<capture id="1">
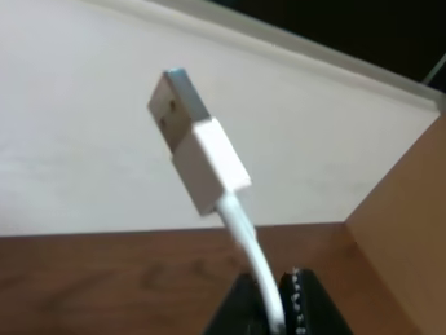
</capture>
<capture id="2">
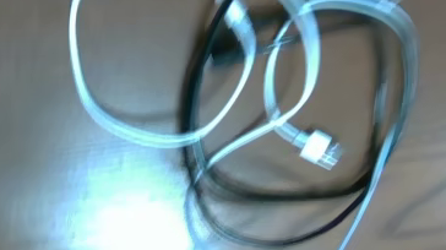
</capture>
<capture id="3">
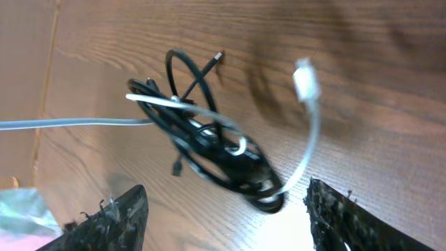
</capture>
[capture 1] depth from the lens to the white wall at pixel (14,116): 47 centimeters
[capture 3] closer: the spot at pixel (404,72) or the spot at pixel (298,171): the spot at pixel (404,72)
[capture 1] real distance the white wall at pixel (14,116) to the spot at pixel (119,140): 12 centimeters
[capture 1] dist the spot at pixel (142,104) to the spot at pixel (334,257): 59 centimeters
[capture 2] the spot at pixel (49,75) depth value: 20 centimeters
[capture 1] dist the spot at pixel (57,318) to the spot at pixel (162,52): 35 centimeters
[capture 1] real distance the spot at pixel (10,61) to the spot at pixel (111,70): 10 centimeters
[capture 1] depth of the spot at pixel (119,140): 55 centimeters
